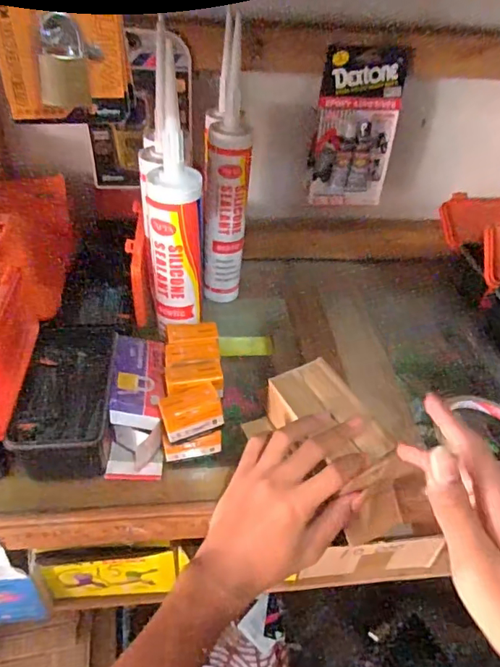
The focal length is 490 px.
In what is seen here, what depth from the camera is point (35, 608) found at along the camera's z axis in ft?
1.852

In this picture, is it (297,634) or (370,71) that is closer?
(370,71)

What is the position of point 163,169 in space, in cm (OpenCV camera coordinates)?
(-7.3, -13.9, 41.7)

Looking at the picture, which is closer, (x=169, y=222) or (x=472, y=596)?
(x=472, y=596)

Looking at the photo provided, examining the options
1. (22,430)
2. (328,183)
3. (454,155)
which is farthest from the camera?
(454,155)

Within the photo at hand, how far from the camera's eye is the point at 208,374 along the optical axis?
0.451 m

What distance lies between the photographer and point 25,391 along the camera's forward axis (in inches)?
17.38

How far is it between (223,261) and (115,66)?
34.9cm

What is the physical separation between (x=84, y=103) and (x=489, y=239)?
0.510 meters

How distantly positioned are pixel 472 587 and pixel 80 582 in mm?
462

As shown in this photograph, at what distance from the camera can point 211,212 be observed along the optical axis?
56.7 centimetres

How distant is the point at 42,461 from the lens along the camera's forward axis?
42.6cm

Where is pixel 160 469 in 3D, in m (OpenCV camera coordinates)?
(-0.081, 0.123, 0.445)

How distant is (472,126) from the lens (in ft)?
2.177

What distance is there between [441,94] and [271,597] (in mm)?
765

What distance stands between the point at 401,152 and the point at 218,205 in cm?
29.1

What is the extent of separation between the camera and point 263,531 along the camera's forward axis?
14.72 inches

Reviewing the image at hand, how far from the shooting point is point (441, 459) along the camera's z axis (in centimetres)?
29.1

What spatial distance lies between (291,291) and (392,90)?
1.036 feet

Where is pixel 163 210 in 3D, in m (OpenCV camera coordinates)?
(-0.075, -0.106, 0.424)

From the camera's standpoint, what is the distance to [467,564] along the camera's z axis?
0.271 m

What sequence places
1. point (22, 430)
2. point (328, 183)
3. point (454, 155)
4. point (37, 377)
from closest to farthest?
1. point (22, 430)
2. point (37, 377)
3. point (328, 183)
4. point (454, 155)

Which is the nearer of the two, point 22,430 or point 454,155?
point 22,430
